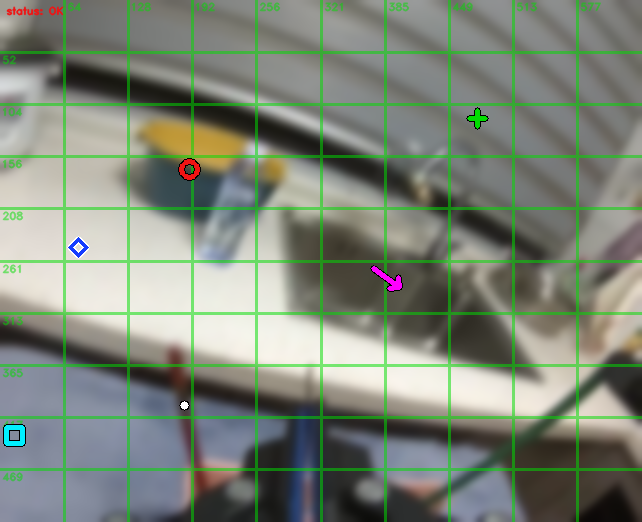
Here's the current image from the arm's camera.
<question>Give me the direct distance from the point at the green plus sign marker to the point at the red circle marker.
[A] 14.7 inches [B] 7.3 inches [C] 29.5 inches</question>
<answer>C</answer>
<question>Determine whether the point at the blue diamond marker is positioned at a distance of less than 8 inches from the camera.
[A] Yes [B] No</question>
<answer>B</answer>
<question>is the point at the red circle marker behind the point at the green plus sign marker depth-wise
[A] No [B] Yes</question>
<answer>A</answer>
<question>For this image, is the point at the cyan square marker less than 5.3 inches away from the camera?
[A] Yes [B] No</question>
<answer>B</answer>
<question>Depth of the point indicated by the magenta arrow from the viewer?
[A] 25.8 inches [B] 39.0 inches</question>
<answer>B</answer>
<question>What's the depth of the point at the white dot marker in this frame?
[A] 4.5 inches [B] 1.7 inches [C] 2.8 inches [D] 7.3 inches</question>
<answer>D</answer>
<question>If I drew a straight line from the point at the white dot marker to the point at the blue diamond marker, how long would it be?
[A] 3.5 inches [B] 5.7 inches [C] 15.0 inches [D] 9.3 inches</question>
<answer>C</answer>
